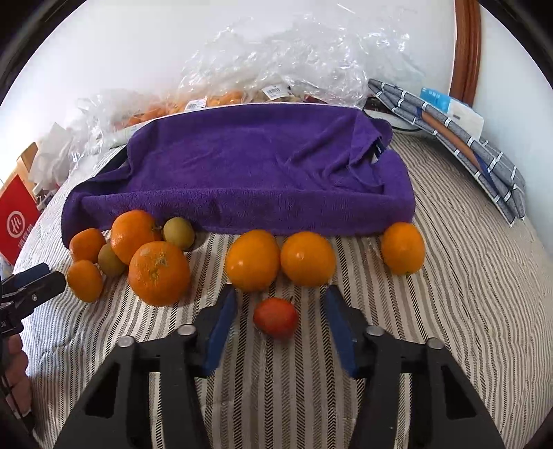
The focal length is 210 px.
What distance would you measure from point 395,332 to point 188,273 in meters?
0.13

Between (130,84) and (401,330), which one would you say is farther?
(130,84)

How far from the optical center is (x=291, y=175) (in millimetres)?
188

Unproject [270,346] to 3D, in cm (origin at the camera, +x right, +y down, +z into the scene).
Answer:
(-0.6, 6.1, 10.5)

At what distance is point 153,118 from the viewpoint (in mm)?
342

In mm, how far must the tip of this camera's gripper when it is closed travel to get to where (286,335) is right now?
32

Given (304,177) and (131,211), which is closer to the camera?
(131,211)

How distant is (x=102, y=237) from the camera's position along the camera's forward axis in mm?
137

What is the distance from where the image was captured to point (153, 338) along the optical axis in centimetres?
10.5

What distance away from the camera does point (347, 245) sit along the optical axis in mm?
148

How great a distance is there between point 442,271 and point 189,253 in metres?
0.19

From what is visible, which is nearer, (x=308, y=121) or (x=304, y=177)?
(x=304, y=177)

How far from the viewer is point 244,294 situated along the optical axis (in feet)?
0.42

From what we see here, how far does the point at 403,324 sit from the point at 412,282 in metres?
0.03

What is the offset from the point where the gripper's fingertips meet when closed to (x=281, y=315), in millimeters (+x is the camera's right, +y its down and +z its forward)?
(0, 3, -28)

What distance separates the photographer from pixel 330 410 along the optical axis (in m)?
0.08

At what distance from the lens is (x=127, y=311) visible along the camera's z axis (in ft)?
0.38

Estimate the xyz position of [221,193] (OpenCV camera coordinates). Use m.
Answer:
(-0.038, -0.027, 0.133)

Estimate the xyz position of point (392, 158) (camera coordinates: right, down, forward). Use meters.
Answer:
(0.100, -0.069, 0.162)

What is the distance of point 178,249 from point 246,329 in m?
0.06

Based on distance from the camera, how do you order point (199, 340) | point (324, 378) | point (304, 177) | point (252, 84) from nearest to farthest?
point (199, 340) → point (324, 378) → point (304, 177) → point (252, 84)

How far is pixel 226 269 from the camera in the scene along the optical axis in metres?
0.12

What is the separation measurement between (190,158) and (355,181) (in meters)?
0.19

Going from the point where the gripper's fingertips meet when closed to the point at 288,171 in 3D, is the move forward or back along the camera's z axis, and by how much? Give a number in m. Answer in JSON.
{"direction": "forward", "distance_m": 0.062}

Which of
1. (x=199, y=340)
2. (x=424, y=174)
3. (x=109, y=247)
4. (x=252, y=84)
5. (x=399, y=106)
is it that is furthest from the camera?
(x=252, y=84)

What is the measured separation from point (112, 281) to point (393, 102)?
42.8cm

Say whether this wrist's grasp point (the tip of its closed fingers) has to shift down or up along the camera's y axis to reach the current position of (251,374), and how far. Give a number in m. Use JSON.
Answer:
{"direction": "down", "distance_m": 0.037}
